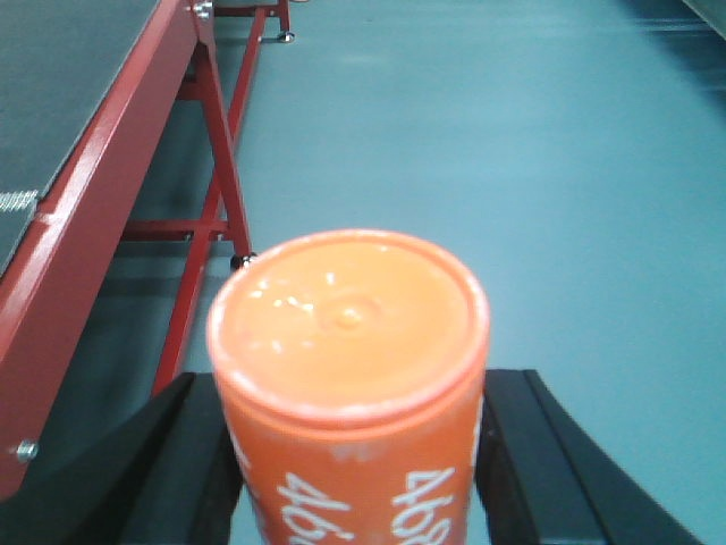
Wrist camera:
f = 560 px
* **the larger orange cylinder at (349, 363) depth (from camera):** 9.7 centimeters.
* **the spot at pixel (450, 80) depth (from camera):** 219.8 centimeters.
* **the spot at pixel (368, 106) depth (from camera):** 207.0 centimeters.
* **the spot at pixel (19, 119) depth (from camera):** 69.9 centimeters.
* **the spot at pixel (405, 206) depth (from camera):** 170.7 centimeters.
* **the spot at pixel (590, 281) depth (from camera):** 152.2 centimeters.
